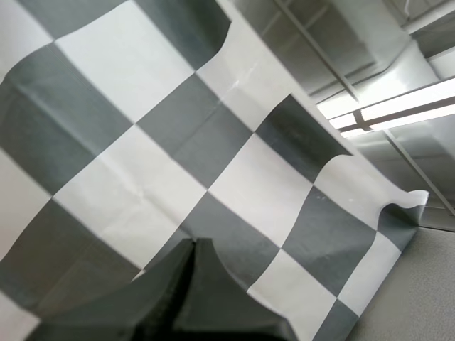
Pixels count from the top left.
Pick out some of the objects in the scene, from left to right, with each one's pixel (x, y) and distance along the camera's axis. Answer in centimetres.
- checkered sheet: [130, 130], 42.4 cm
- fluorescent ceiling light: [330, 108], 283.6 cm
- fluorescent ceiling light: [348, 119], 248.8 cm
- fluorescent ceiling light: [357, 131], 249.7 cm
- fluorescent ceiling light: [423, 117], 181.6 cm
- fluorescent ceiling light: [442, 90], 158.9 cm

